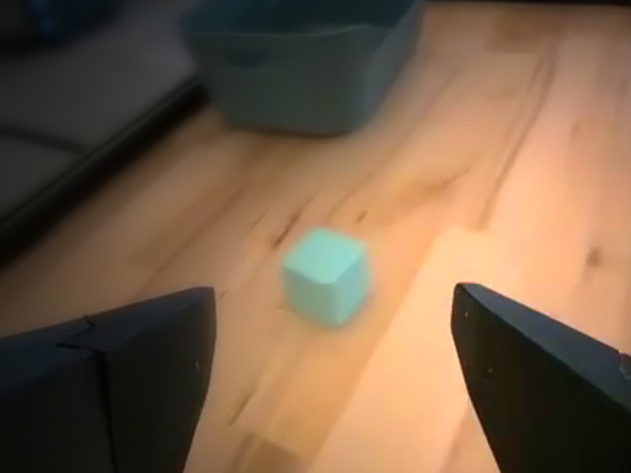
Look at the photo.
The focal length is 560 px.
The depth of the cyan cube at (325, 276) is 24 cm.
